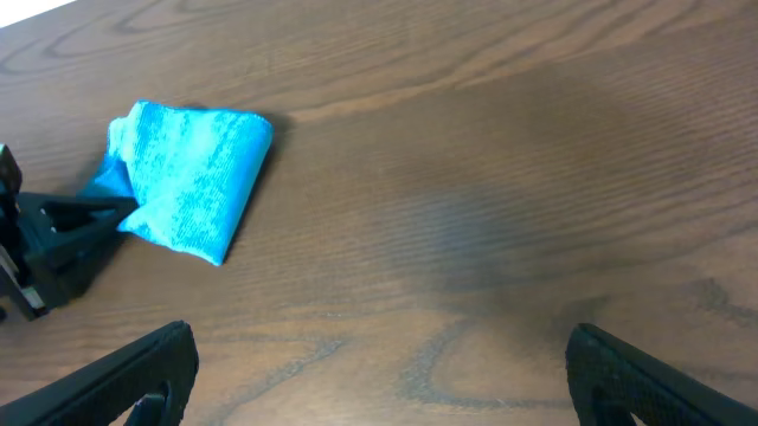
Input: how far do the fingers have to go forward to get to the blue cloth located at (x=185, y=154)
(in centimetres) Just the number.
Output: 23.2
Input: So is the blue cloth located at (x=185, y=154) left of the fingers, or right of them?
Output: left
